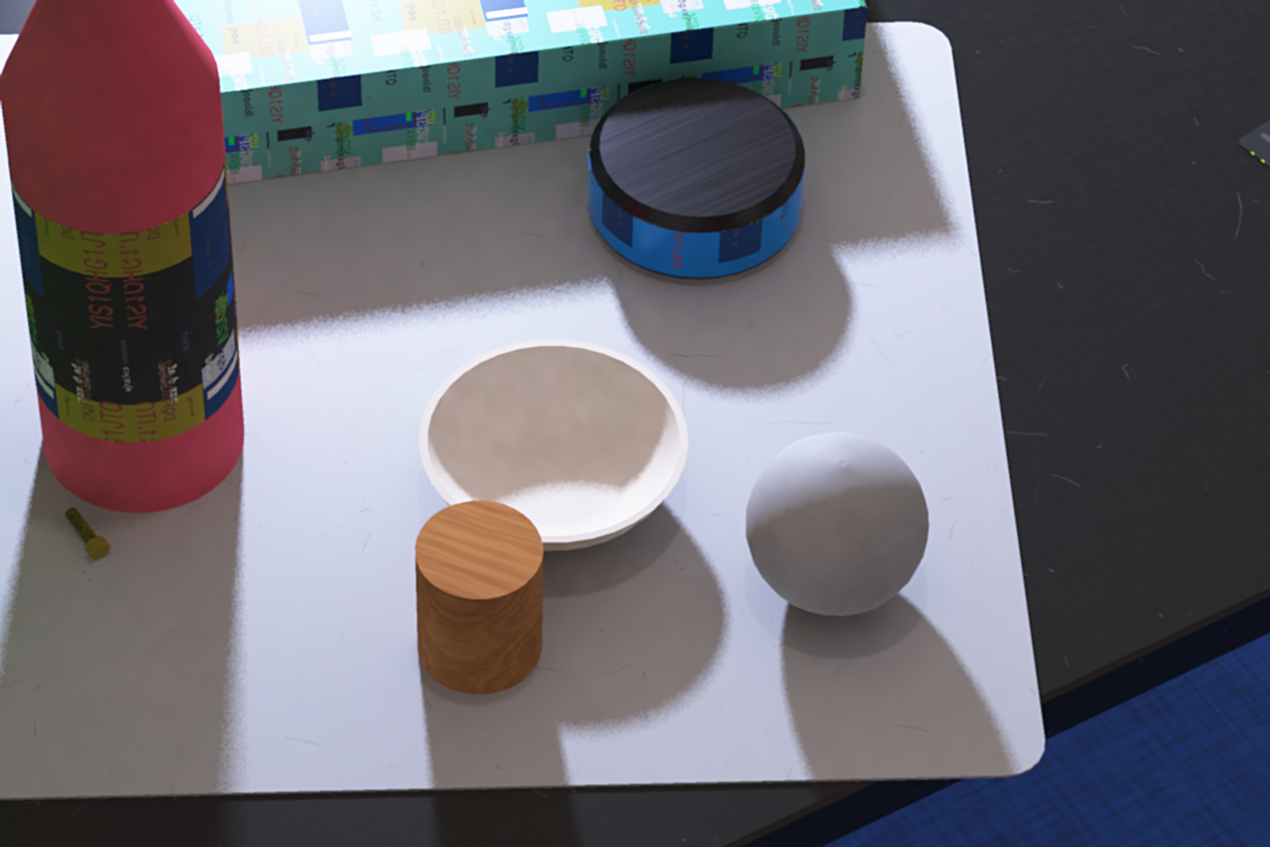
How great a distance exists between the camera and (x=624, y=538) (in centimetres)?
157.3

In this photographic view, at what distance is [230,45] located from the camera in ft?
5.473

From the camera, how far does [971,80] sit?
1740mm

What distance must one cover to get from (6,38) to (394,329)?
0.230 metres

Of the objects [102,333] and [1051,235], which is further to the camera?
[1051,235]

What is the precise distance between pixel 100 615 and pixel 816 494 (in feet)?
0.872

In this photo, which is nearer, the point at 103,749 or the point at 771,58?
the point at 103,749

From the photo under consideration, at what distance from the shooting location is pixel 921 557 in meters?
1.529

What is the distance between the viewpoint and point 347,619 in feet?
5.066

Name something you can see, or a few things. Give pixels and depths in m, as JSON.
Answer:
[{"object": "bolt", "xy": [91, 541], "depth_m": 1.556}, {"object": "cylinder", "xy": [479, 596], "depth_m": 1.483}]

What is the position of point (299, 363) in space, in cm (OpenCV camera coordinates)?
(-12.9, -2.3, 162.7)

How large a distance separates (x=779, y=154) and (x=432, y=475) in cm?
21.0

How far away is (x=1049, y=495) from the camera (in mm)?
1593

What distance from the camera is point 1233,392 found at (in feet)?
5.347

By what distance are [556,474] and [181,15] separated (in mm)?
247

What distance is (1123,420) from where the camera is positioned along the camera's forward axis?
5.311 feet

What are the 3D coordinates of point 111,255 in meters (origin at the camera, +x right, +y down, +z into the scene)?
(-0.182, -0.058, 1.471)
